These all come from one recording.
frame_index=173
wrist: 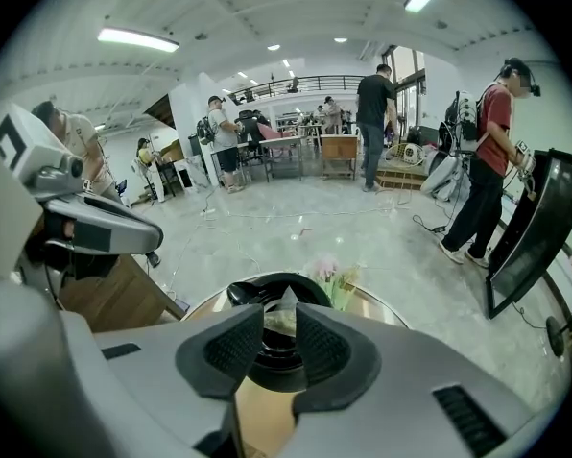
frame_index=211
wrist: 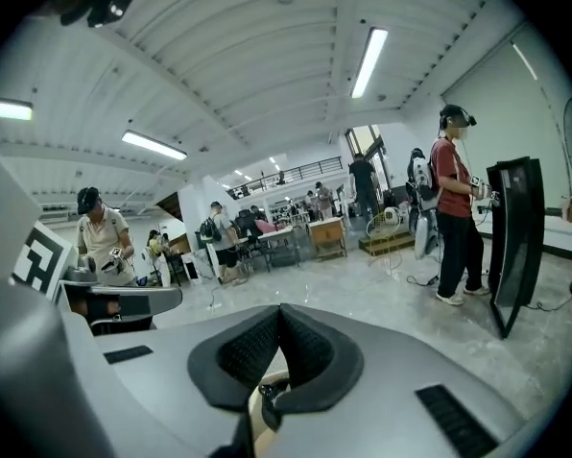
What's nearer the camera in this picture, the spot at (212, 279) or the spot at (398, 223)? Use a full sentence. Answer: In the depth comparison of the spot at (212, 279) and the spot at (398, 223), the closer one is the spot at (398, 223).
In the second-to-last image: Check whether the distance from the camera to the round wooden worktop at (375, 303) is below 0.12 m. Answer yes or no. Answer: no
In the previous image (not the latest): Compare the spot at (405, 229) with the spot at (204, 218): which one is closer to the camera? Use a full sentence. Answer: Of the two, the spot at (405, 229) and the spot at (204, 218), the one nearest the camera is the spot at (405, 229).
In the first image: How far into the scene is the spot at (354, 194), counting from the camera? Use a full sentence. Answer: The spot at (354, 194) is at a depth of 1.88 m.
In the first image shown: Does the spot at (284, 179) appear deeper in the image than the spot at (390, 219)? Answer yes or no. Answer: yes
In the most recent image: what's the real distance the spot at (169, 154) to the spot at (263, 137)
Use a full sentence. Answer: The distance separating the spot at (169, 154) and the spot at (263, 137) is roughly 1.92 m.
